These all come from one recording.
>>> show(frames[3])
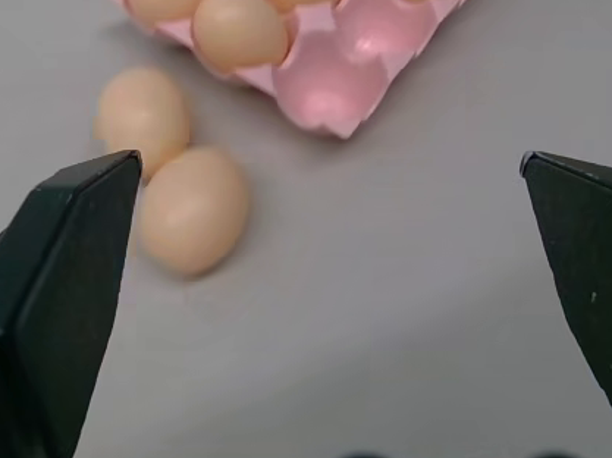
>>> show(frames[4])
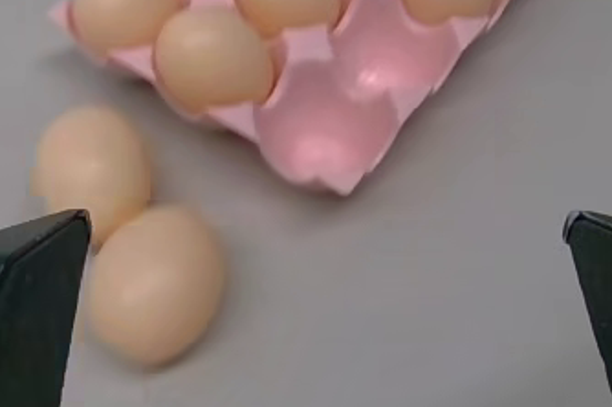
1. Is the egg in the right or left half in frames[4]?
left
